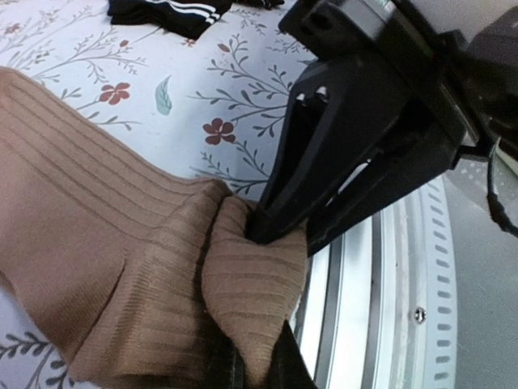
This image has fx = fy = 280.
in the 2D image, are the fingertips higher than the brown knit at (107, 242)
No.

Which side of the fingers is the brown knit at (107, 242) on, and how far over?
It comes to 2.2 inches left.

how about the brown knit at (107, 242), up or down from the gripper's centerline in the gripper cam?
Go up.

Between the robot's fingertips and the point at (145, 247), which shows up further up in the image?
In the image, the point at (145, 247) appears further up.

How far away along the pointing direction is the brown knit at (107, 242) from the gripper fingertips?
0.5 inches.

